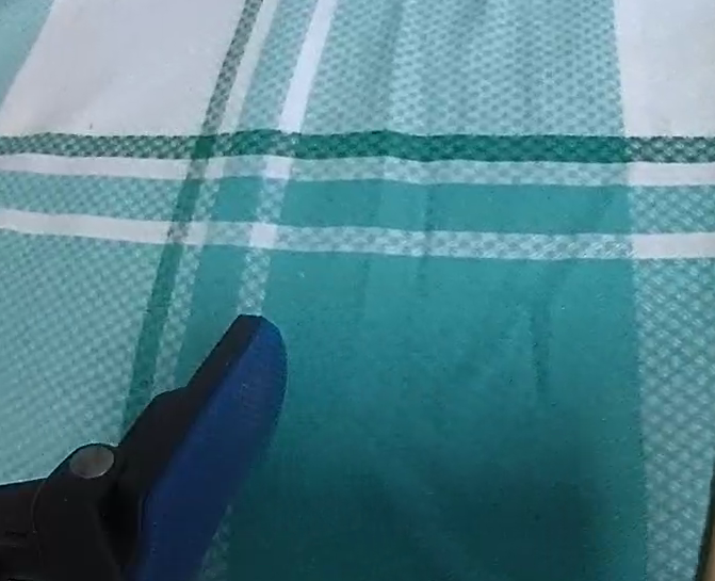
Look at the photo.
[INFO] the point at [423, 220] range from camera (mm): 131
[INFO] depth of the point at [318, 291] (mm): 131
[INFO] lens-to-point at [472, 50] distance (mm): 144
